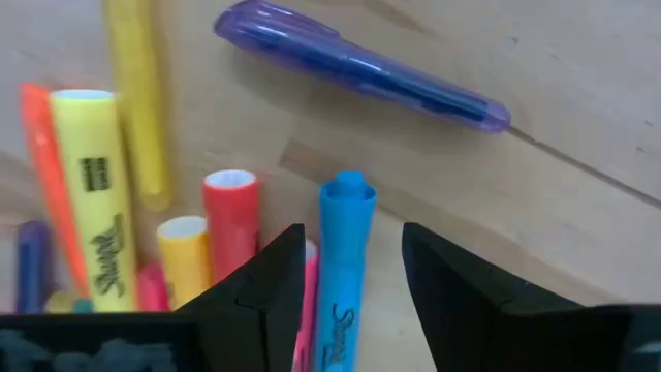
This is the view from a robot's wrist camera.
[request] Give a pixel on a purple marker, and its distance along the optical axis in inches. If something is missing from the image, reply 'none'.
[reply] [357, 68], 3.7 inches
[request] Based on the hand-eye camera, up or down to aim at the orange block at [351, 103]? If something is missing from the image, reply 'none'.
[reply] none
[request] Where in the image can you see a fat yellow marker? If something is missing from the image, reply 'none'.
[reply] [88, 191]
